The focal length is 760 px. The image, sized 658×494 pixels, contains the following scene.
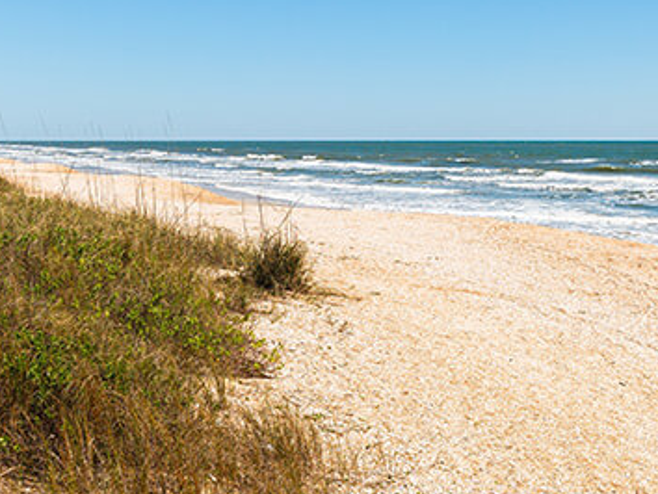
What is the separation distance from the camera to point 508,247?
17.0 meters

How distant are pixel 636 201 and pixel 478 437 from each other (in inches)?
1118

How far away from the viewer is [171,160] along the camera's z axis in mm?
69739

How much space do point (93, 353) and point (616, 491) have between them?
11.8ft

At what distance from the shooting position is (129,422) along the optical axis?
4.31 m

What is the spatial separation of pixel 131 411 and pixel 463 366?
418cm

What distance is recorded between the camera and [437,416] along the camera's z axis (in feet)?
20.5

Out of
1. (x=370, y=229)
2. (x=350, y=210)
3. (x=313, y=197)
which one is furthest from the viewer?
(x=313, y=197)

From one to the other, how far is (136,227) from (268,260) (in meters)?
1.80

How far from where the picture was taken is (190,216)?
62.0ft

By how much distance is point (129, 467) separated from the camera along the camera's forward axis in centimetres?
402

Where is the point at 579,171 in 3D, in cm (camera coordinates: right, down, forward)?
(1709, -504, 5471)

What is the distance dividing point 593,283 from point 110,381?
1028 cm

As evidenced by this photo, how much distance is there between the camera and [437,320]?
9639 mm

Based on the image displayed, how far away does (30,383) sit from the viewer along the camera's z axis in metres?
4.44

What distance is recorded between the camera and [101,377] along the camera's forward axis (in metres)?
4.62

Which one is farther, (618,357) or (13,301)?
(618,357)

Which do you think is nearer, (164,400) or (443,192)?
(164,400)

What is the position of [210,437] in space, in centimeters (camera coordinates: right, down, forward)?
(-71, 114, 445)

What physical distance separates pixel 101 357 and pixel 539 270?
10.8 m

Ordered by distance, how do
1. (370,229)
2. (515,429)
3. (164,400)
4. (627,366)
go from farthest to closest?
(370,229)
(627,366)
(515,429)
(164,400)

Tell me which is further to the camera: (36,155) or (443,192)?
(36,155)

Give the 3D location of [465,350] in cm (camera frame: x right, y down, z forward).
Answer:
(146, 113, 835)
